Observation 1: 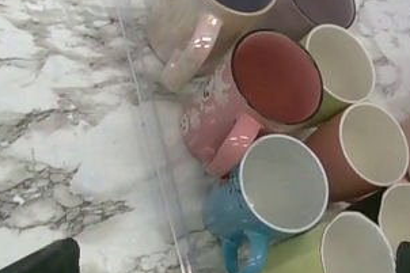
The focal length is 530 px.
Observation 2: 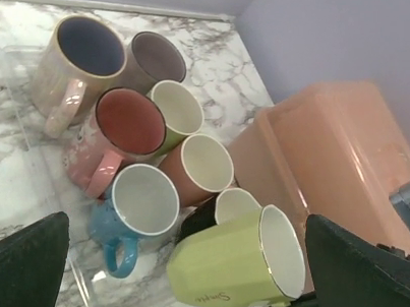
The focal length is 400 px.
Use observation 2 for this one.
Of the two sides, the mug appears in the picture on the left.
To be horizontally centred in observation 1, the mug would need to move left.
